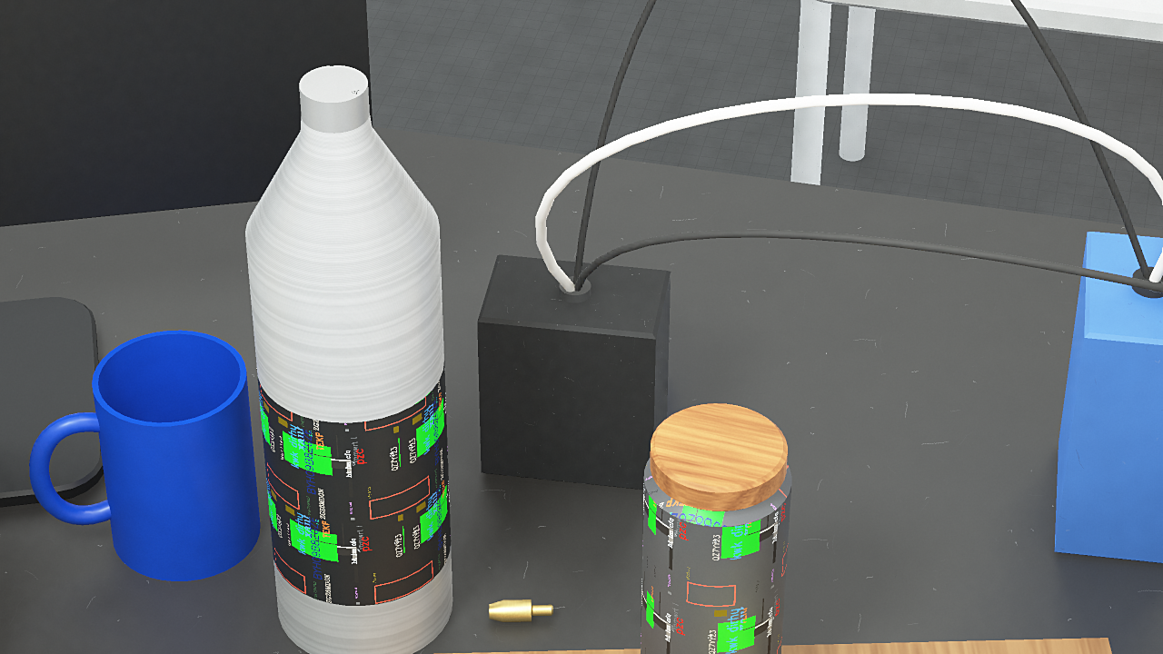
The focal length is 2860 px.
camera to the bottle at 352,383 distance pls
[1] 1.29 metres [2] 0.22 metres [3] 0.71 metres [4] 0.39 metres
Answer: [1]
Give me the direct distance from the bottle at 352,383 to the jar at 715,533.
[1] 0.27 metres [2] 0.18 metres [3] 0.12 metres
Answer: [2]
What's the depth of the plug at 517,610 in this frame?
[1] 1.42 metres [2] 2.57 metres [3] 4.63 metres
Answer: [1]
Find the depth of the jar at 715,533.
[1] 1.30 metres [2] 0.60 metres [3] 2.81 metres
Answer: [1]
